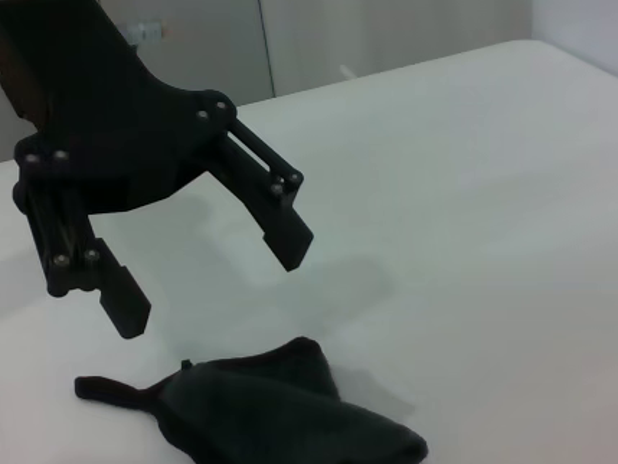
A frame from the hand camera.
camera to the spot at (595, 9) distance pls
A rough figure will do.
71 centimetres or so.
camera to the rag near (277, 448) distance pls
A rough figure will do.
36 centimetres or so.
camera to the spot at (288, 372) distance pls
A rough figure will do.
42 centimetres or so.
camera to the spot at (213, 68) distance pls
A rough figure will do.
201 centimetres or so.
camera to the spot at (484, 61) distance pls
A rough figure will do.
78 centimetres or so.
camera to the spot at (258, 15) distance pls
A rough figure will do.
198 centimetres or so.
